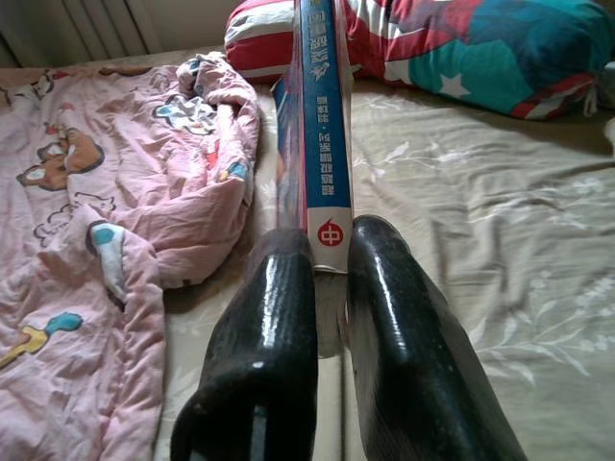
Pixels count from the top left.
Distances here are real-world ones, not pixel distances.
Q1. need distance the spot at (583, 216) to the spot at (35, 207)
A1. My estimate is 915mm.

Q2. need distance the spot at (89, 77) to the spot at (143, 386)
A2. My estimate is 1062mm.

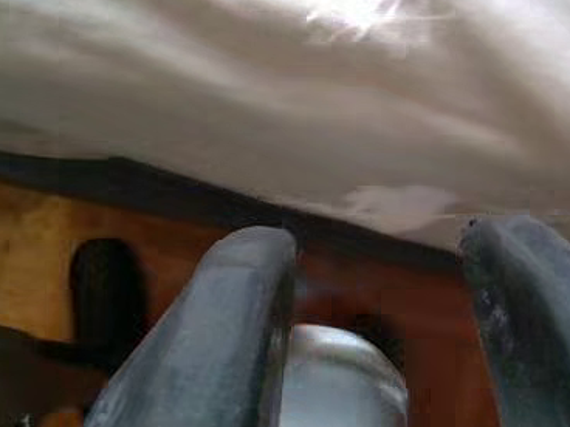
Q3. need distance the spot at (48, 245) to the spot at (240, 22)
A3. My estimate is 570mm.

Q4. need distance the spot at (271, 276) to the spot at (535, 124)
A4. My estimate is 226mm.

